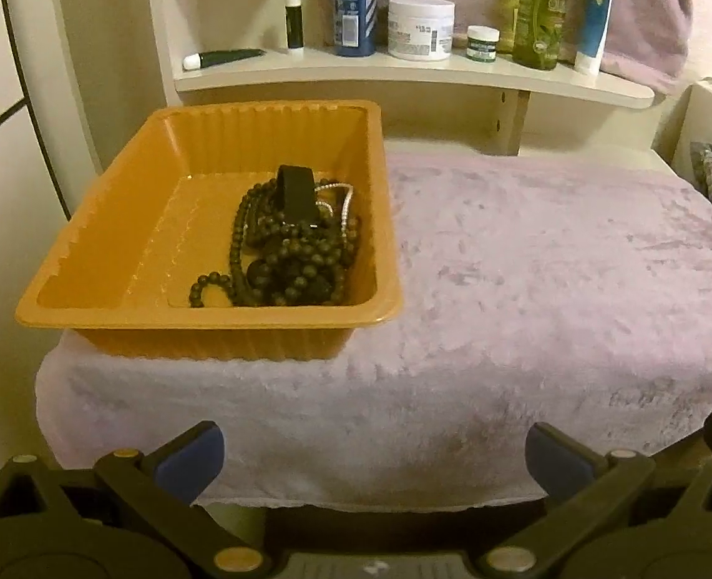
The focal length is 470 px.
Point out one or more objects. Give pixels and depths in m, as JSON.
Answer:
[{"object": "towel", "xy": [544, 292], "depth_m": 0.300}, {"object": "orange tray", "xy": [95, 267], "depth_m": 0.268}]

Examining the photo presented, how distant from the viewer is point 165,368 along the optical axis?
0.26m

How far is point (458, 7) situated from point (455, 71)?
9.2 cm

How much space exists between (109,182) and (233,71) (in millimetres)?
162

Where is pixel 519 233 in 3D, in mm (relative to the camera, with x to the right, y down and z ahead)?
(129, -46, 349)

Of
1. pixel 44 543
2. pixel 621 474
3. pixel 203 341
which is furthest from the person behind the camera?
pixel 203 341

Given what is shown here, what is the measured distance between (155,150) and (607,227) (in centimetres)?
39.4

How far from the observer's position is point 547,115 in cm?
48.2

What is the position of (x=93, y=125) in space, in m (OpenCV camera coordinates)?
(-0.331, -0.210, 0.488)

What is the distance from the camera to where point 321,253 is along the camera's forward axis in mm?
264

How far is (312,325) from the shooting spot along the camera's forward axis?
21.1 cm

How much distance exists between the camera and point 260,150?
398 millimetres

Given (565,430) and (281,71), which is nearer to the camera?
(565,430)

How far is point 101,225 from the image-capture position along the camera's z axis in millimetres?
277

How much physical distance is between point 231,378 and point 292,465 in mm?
88

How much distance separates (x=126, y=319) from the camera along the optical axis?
209 mm

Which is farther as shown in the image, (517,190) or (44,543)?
(517,190)

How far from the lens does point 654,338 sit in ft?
0.88
